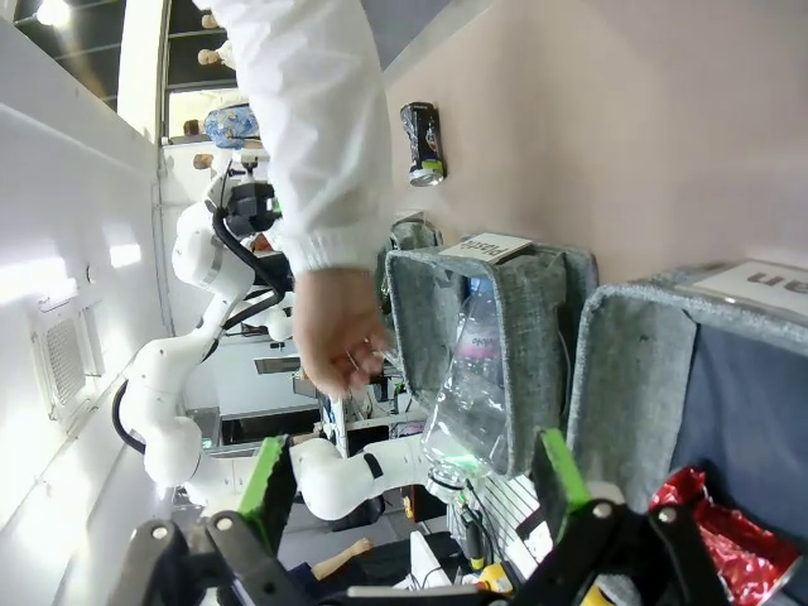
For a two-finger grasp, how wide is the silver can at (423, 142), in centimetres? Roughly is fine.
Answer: 5 cm
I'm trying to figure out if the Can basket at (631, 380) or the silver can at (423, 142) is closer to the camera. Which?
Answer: The Can basket
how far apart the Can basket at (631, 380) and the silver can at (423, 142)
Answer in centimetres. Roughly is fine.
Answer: 49 cm
